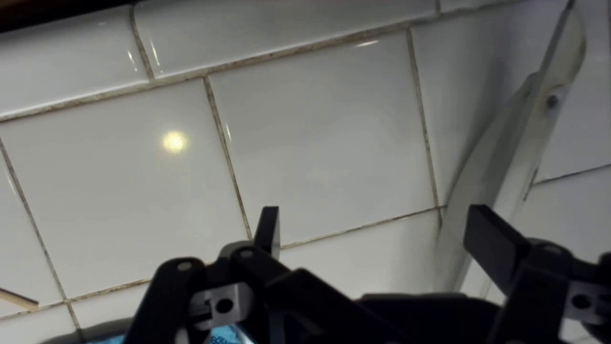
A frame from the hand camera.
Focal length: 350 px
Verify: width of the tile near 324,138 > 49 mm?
Yes.
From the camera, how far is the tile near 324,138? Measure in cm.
19.8
